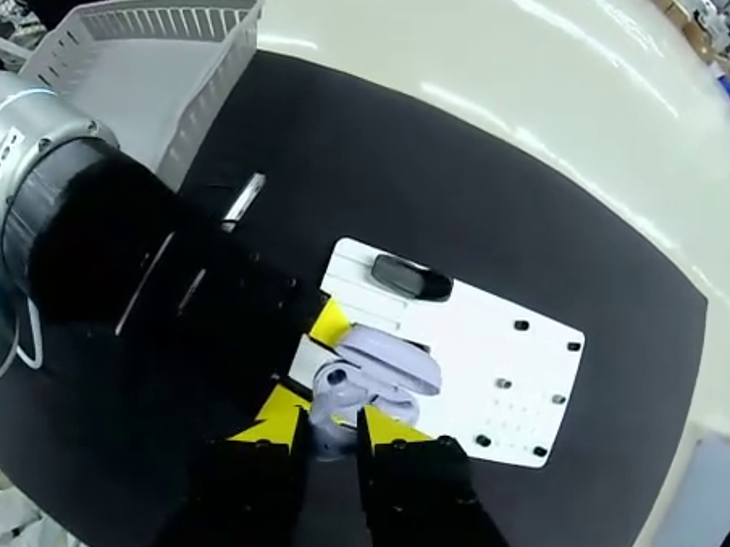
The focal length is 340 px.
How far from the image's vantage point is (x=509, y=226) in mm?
342

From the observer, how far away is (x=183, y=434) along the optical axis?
10.22 inches

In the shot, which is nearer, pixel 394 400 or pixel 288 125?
pixel 394 400

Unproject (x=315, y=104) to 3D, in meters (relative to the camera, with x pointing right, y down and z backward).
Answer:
(-0.051, -0.184, -0.335)

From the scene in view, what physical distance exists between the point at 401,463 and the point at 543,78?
1.763 ft

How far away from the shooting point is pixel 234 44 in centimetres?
26.8

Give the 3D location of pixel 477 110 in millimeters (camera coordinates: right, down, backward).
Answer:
(137, -198, -365)

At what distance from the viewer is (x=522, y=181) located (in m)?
0.356

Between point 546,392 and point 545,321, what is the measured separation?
0.077 meters

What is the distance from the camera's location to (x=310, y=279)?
304 mm

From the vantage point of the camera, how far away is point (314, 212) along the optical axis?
0.314m

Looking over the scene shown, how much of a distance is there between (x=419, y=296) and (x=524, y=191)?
19.0 cm

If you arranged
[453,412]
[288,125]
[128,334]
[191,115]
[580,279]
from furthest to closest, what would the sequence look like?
1. [580,279]
2. [288,125]
3. [453,412]
4. [191,115]
5. [128,334]

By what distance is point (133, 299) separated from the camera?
132mm

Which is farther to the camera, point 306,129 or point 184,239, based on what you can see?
point 306,129

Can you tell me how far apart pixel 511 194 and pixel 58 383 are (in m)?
0.542

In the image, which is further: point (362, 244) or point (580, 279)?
point (580, 279)

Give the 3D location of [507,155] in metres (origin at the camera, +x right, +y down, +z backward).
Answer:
(0.168, -0.138, -0.359)

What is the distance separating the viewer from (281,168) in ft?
1.041

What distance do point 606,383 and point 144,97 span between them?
2.200ft

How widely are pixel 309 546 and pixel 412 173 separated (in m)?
0.396

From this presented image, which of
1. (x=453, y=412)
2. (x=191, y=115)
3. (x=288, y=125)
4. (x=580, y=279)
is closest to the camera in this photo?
(x=191, y=115)

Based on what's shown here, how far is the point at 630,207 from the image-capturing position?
0.389 m
